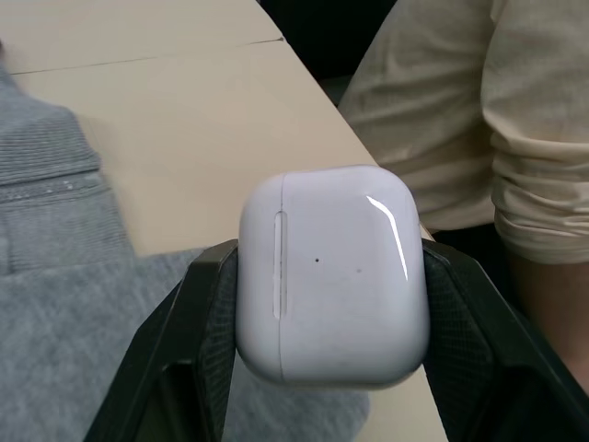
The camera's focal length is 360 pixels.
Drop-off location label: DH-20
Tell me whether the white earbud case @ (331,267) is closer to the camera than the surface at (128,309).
Yes
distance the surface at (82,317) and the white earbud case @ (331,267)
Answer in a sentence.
A string stretched from the surface at (82,317) to the white earbud case @ (331,267) would measure 11 cm.
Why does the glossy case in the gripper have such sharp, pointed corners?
Its corners aren't sharp or pointed; they are smoothly rounded.
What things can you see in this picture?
I can see a white earbud case held between black gripper fingers, grey fabric, a pale tabletop, and part of a person in beige clothing.
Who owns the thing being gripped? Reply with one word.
Unknown
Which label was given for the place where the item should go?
The label given for the drop-off location is DH-20.
